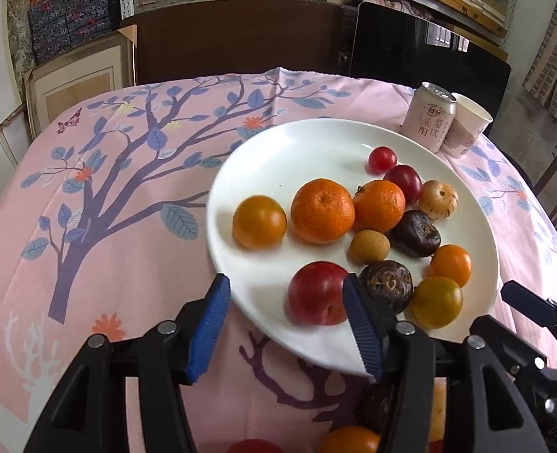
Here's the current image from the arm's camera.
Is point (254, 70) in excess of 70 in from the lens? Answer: No
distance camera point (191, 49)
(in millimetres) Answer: ~751 mm
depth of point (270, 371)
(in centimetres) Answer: ~13.9 cm
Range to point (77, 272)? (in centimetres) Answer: ~16.3 cm
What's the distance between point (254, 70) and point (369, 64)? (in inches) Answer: ~18.0 in
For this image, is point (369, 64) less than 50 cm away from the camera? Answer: No
